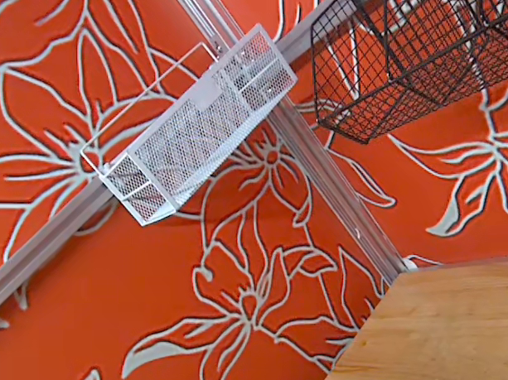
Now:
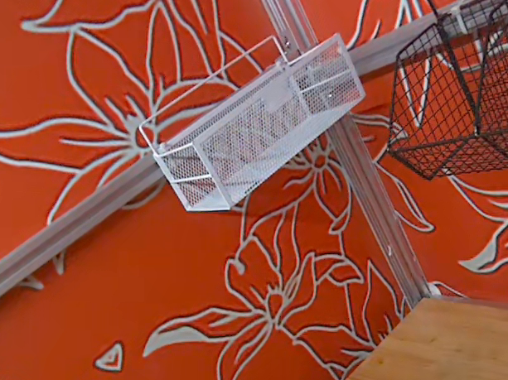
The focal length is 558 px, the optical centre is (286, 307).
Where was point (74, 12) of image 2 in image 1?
[1, 53]
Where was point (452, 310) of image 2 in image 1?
[427, 279]
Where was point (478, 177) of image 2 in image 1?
[424, 138]
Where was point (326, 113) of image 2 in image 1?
[265, 106]
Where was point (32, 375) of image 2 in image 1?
out of view
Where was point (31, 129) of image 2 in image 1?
out of view
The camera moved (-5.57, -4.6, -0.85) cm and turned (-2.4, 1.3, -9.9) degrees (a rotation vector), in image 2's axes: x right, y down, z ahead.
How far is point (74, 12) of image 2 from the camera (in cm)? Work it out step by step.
In image 1: (1, 53)
Lens distortion: small, but non-square pixels can throw off triangulation
Depth by eye ≈ 70.0 cm
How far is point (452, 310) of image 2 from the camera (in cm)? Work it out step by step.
In image 1: (427, 279)
Lens distortion: small
With the camera's turn undone = (427, 279) rotated by (2.4, -1.3, 9.9) degrees = (419, 279)
Disparity in x = 419 − 452 = -33 px
Pixels from centre = 419 − 286 = 133 px
Depth = (focal length × move right − pixels from centre × move ahead) ÷ disparity = (558 × (-5.57) − 133 × (-0.85)) ÷ (-33) = (-3108.06 − (-113.05)) ÷ (-33) = -2995.01 ÷ (-33) = 90.8 cm
